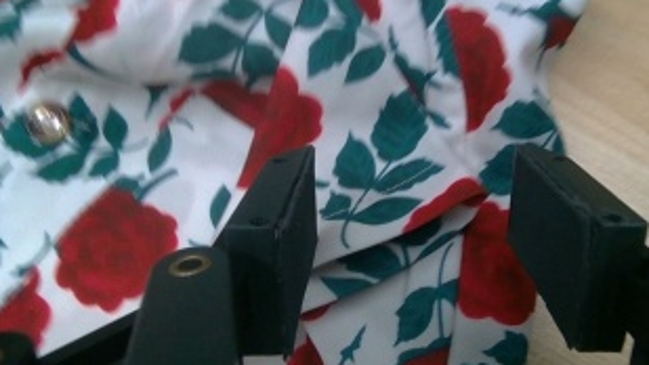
The small round button at (47,122) width?
The small round button at (47,122) is roughly 1.4 cm across.
Estimate depth: the small round button at (47,122).
The small round button at (47,122) is at a depth of 14.4 cm.
